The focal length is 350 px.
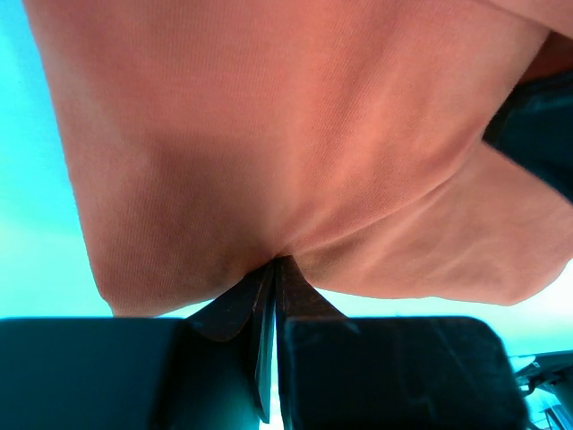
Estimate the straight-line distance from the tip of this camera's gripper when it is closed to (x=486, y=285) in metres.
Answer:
0.108

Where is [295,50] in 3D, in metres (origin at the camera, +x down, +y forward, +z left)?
(-0.036, 0.074, -0.001)

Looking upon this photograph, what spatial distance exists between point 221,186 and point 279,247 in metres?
0.037

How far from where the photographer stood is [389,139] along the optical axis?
9.8cm

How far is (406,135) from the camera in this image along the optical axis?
9.8cm

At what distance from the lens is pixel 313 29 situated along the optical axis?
2.84 inches

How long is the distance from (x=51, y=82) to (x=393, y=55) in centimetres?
7.2

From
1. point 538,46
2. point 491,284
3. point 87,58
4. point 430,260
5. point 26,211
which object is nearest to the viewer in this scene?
point 87,58

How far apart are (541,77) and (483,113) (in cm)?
1.5

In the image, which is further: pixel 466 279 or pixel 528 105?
pixel 466 279

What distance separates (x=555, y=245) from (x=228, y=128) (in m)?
0.164

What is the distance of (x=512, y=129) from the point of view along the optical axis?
9.7cm

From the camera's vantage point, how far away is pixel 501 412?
1.12 inches

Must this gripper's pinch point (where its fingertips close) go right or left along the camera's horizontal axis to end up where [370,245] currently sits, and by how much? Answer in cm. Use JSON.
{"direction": "right", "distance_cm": 3.6}

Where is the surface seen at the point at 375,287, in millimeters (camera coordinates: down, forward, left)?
(29, 152, -38)

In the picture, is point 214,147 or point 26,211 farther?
point 26,211

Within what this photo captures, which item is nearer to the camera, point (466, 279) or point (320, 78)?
point (320, 78)

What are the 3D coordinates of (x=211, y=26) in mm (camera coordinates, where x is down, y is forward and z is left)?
(-36, 64, 14)

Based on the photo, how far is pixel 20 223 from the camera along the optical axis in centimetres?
10.9

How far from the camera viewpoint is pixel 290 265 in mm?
123

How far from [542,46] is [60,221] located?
0.145m

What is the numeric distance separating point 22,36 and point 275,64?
0.175 ft

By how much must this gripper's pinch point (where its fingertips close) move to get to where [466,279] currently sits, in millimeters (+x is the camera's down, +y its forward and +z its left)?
(12, 15, -89)

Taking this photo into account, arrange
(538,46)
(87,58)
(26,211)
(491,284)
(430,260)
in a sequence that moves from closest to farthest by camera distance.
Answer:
(87,58) → (538,46) → (26,211) → (430,260) → (491,284)

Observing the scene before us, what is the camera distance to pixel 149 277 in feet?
0.317

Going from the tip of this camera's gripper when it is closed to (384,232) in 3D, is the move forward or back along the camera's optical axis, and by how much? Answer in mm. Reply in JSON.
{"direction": "back", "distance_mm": 20}

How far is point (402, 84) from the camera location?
0.087 metres
